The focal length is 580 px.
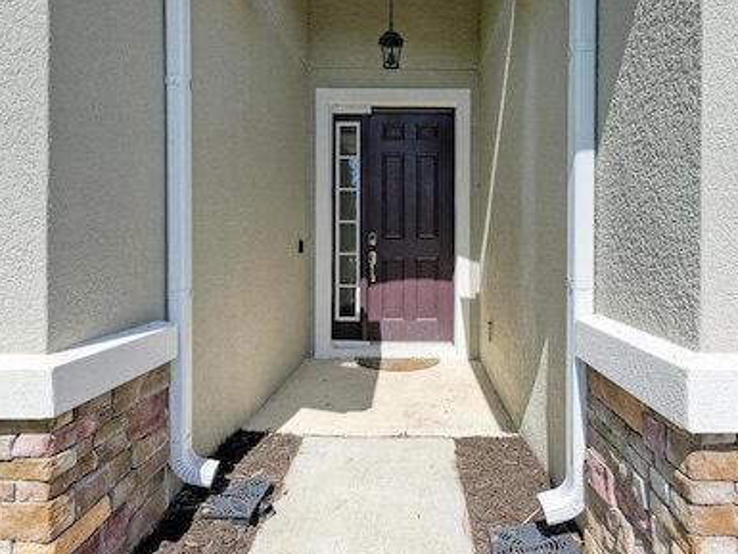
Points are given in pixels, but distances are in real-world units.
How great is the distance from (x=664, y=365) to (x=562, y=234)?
1.11 m

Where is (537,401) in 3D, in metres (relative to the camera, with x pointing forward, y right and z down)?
(3.07, 0.90, 0.66)

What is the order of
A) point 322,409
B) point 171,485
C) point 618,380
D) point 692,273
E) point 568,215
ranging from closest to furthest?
1. point 692,273
2. point 618,380
3. point 568,215
4. point 171,485
5. point 322,409

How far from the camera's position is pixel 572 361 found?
88.6 inches

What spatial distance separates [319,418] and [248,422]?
45 centimetres

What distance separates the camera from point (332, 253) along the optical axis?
5.68 m

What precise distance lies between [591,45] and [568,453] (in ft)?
5.24

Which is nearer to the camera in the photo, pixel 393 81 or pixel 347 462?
pixel 347 462

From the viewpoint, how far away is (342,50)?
5333 millimetres

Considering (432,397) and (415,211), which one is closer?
(432,397)

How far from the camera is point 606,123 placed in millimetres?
2059

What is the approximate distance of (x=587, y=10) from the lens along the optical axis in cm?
212

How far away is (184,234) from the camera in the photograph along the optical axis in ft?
8.79

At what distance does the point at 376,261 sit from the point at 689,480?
431 centimetres

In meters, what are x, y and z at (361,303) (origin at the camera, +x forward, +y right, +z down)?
(5.73, -0.06, 0.25)

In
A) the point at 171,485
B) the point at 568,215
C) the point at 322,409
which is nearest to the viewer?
the point at 568,215

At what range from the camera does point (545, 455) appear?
289 cm

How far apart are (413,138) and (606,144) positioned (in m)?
3.58

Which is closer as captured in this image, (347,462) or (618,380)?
(618,380)

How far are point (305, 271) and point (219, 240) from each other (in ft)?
7.38

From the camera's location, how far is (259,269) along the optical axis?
410 cm

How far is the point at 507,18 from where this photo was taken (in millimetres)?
3921

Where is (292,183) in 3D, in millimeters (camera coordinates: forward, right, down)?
(5001, -648, -818)
